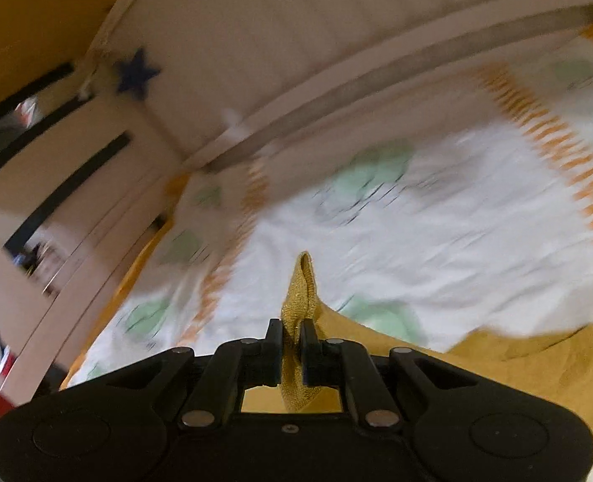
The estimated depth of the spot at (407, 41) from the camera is 74 centimeters.
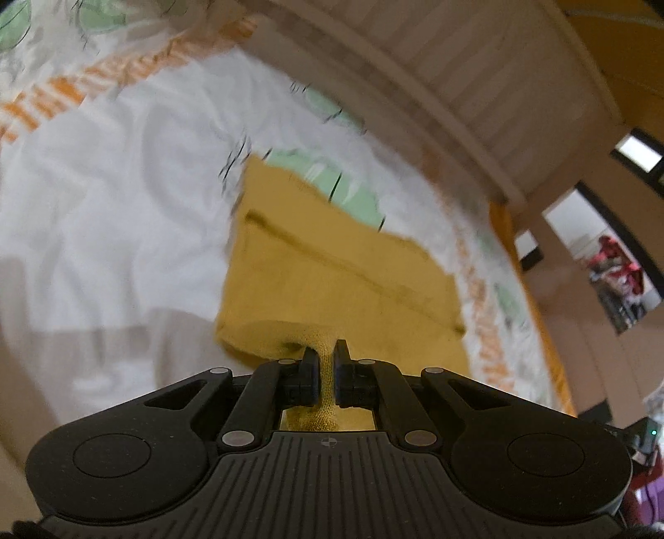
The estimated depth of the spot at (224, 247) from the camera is 28 centimeters.
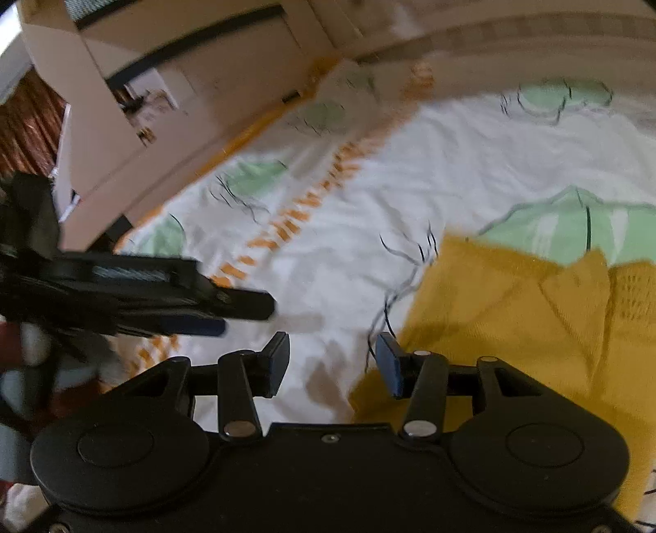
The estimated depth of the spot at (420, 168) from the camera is 43 centimeters.
